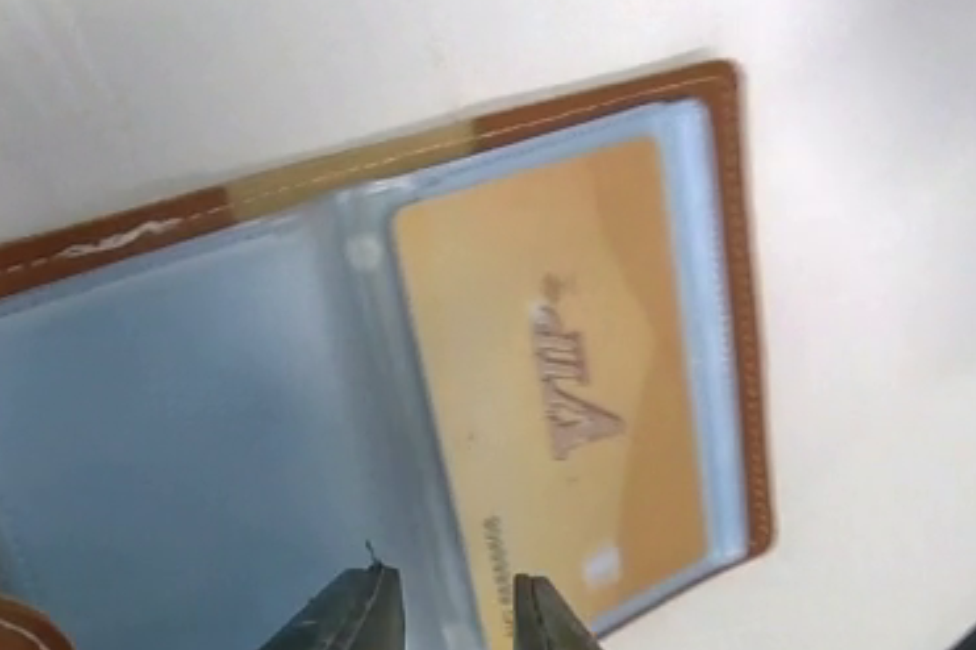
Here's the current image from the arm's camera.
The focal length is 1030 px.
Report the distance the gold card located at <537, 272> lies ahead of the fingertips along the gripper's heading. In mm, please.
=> 55
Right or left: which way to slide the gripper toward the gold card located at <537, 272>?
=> right
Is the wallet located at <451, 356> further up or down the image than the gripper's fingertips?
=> Up.
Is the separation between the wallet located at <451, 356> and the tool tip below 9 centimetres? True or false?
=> True.
